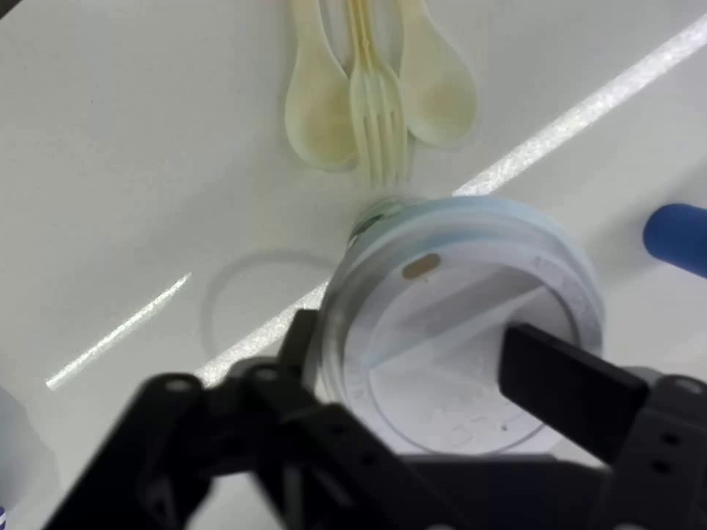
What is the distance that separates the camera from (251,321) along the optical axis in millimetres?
283

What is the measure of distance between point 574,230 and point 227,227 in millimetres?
174

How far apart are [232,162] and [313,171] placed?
0.040 metres

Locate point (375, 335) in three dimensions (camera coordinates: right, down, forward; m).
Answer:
(0.006, 0.020, 0.155)

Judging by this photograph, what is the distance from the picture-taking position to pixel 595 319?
0.157 meters

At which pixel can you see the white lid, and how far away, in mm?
(428, 397), 163 mm

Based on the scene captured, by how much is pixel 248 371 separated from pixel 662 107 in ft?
0.797

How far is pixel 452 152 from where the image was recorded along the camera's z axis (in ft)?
0.873

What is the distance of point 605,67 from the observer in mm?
260

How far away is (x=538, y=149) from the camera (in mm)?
268

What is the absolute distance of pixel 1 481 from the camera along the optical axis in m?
0.300

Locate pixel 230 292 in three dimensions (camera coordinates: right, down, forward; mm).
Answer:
(-64, 14, 278)

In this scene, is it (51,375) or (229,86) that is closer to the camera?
(229,86)

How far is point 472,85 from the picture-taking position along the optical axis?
0.247 metres

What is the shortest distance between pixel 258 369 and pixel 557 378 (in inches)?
3.01

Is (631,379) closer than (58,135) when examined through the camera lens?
Yes

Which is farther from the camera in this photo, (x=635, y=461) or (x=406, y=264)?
(x=406, y=264)

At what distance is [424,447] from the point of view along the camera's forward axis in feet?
0.547
